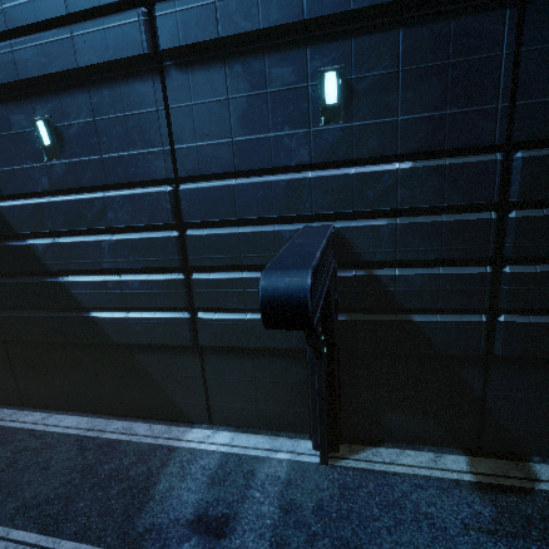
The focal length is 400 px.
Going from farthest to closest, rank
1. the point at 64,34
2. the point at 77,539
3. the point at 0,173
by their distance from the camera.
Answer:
the point at 0,173 → the point at 64,34 → the point at 77,539

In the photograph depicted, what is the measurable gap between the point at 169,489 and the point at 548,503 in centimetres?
698

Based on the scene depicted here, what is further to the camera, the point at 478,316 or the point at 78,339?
the point at 78,339

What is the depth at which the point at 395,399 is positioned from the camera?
28.4ft

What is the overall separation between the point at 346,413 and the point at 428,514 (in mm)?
2457

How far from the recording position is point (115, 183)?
8899 millimetres

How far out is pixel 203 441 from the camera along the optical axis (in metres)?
9.27

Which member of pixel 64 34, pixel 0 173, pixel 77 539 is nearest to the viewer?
pixel 77 539

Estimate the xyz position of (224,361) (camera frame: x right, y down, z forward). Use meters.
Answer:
(-1.20, 2.08, 9.28)

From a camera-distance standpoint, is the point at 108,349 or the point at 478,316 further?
the point at 108,349

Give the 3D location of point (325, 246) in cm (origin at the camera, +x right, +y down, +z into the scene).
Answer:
(71, -39, 595)

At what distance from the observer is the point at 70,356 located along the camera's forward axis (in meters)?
10.2

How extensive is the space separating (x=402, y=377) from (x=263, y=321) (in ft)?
16.5

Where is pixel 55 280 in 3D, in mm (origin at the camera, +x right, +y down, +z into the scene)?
(-5409, 157, 9437)

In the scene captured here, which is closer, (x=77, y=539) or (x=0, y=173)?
(x=77, y=539)

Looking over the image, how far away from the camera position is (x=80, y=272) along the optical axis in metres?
9.46

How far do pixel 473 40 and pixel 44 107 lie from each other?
27.1 feet

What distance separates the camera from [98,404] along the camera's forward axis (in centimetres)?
1046

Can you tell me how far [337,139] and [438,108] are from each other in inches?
65.5

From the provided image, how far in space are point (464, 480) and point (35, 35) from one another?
12.2 metres

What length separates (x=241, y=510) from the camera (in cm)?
726

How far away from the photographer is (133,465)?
28.0 ft

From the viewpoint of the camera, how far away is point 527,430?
27.1ft
